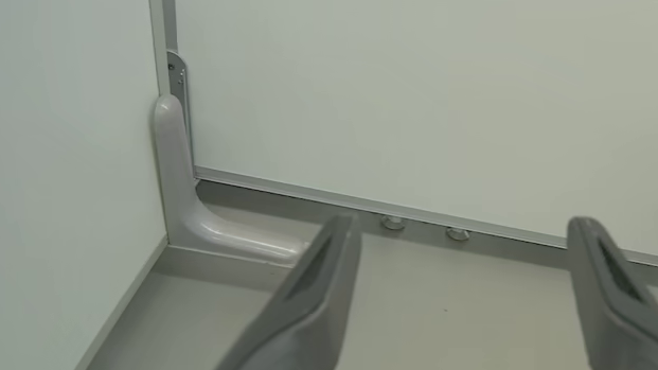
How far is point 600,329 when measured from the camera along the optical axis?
0.249 feet

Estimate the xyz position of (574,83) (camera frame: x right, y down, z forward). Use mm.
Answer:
(296, -126, 580)

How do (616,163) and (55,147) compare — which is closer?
(55,147)

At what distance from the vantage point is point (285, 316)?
84 mm

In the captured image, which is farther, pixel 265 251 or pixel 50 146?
pixel 265 251

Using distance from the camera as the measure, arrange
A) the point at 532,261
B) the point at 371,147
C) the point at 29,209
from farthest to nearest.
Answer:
the point at 532,261, the point at 371,147, the point at 29,209

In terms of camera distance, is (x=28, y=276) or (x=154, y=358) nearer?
(x=28, y=276)

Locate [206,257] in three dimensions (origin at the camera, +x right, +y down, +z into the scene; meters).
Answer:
(-0.157, 0.096, 0.739)

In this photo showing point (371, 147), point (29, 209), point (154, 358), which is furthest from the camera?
point (371, 147)

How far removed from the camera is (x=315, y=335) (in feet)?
0.274

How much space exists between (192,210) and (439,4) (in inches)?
14.24

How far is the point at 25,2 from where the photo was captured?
0.359 m

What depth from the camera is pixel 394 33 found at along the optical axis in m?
0.595

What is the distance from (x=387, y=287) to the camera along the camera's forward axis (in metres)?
0.721

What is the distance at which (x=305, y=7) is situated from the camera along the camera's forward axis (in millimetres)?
601

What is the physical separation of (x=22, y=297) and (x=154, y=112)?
210mm

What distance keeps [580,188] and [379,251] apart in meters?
0.307

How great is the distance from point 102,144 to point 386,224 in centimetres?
44.9

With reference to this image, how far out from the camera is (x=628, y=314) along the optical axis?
0.071 metres

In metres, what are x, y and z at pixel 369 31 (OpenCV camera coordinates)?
(0.049, -0.177, 0.601)

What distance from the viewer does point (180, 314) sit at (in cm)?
66.6

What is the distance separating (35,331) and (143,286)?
10.19 inches

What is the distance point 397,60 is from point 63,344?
0.432 meters
